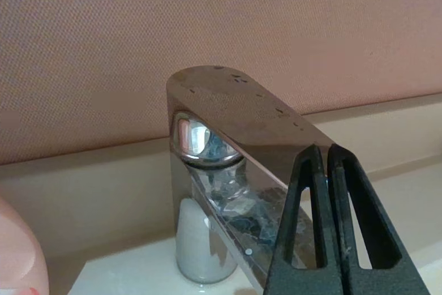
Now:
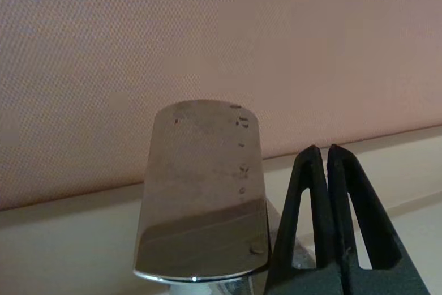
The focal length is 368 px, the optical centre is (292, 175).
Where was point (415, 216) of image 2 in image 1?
[399, 180]
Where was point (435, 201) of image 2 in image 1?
[420, 166]
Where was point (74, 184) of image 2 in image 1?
[93, 138]
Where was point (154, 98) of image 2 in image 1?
[162, 62]
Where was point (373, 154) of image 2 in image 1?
[362, 120]
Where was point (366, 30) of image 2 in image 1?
[356, 4]
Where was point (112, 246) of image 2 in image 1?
[125, 195]
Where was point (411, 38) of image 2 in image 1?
[399, 11]
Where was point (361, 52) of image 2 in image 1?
[351, 24]
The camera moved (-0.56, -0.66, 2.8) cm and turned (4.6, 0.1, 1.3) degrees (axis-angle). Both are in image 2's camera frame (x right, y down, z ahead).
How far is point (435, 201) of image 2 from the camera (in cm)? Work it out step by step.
Same point in image 1: (420, 166)
Lens distortion: small
Without the rotation = (420, 166) rotated by (-4.6, -0.1, -1.3) degrees = (419, 193)
Parallax in x = 419 - 435 = -16 px
Pixels from centre = 419 - 292 = 127 px
Depth = (focal length · move right - pixels from centre · move ahead) / parallax = (368 · (-0.56) - 127 · 2.8) / (-16) = (-206.08 - 355.6) / (-16) = -561.68 / (-16) = 35.1 cm
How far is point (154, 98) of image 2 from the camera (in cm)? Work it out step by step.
Same point in image 1: (162, 62)
Lens distortion: small
Without the rotation = (162, 62) rotated by (-4.6, -0.1, -1.3) degrees = (162, 96)
Parallax in x = 162 - 154 = 8 px, too small to triangulate
Depth by eye ≈ 18.8 cm
